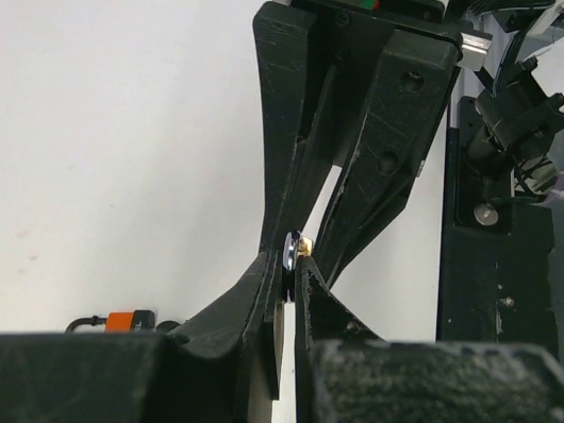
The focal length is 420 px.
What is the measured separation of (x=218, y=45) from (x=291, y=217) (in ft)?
1.564

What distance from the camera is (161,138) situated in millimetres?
518

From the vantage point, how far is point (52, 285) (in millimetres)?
438

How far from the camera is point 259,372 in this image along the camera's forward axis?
67 millimetres

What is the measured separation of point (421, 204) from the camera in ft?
1.646

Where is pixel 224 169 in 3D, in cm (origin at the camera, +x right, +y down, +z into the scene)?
(-6.9, -5.0, 50.6)

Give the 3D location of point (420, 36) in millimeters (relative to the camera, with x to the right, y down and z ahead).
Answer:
(45, -57, 133)

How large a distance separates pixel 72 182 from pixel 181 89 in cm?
17.7

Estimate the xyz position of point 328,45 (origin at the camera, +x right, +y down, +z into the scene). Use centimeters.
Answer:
(1.7, -6.2, 15.4)

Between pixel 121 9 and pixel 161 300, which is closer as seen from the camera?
pixel 161 300

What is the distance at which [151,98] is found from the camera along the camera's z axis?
1.778ft

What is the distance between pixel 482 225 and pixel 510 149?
0.105 m

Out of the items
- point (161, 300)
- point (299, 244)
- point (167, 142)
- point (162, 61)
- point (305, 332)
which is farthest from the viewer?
point (162, 61)

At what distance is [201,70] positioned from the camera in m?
0.565

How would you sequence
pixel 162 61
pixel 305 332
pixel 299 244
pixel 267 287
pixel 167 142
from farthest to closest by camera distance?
pixel 162 61 → pixel 167 142 → pixel 299 244 → pixel 267 287 → pixel 305 332

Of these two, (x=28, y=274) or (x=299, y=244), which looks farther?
(x=28, y=274)

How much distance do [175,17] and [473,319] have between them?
0.560 m

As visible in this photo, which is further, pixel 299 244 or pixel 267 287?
pixel 299 244

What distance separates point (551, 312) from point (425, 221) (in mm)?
174

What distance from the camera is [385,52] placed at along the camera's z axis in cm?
13.3

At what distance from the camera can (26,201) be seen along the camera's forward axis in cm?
47.5

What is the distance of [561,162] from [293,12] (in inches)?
21.31

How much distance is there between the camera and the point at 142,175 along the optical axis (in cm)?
49.6
